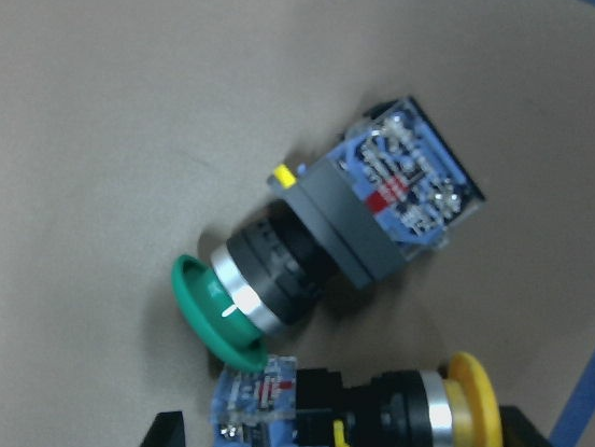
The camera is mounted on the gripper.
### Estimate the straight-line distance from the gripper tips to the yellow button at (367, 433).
0.030 m

